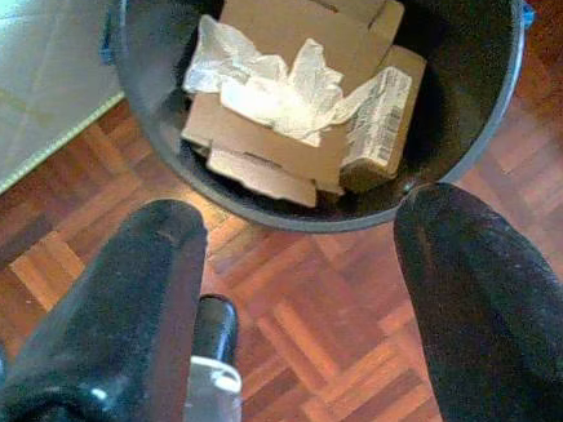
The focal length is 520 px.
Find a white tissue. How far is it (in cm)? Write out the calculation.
Position in the image: (301, 101)
Edges: (198, 42), (354, 113)
Apparent size = √((354 − 198)² + (113 − 42)²) = 171 px
True size ≈ 15.8 cm
Distance from the camera = focal length × true size / apparent size = 520 × 15.8 / 171 = 48.0 cm
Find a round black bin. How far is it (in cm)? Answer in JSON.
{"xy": [447, 118], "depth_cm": 43.5}
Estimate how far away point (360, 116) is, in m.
0.47
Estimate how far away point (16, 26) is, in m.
0.42
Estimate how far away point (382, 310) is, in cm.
67.1
